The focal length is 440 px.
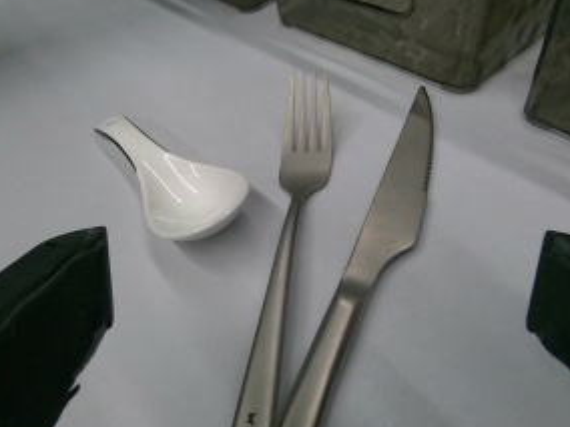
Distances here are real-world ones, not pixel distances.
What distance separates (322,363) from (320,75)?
0.548 ft

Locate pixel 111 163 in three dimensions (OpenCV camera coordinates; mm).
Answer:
(-92, -27, 229)

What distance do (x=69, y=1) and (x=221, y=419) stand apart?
41.3cm

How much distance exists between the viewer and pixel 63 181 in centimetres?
22.6

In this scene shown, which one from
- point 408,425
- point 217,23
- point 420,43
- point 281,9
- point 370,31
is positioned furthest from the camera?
point 217,23

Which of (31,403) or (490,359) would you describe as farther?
(490,359)

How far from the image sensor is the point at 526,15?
0.210 meters

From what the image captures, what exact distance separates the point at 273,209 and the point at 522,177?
10.2 centimetres

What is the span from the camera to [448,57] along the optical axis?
0.680 ft

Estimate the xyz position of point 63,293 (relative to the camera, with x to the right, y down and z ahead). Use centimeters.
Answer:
(-3.6, 1.3, 6.9)

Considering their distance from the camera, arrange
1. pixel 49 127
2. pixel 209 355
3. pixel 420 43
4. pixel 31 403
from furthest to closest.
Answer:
1. pixel 49 127
2. pixel 420 43
3. pixel 209 355
4. pixel 31 403

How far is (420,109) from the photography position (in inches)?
8.20

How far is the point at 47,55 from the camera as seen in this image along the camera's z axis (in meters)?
0.330

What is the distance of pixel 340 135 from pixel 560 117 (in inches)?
3.67

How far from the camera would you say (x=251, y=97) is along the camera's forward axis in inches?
9.64

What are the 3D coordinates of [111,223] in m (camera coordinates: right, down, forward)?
(-0.080, 0.005, 0.200)

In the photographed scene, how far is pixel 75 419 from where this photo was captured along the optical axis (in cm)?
14.4

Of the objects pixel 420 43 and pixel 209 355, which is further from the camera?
pixel 420 43

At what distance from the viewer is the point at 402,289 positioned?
0.505 feet

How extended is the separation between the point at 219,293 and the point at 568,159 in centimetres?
15.0

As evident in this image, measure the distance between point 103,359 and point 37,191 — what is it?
114mm

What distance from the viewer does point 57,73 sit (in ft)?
1.008
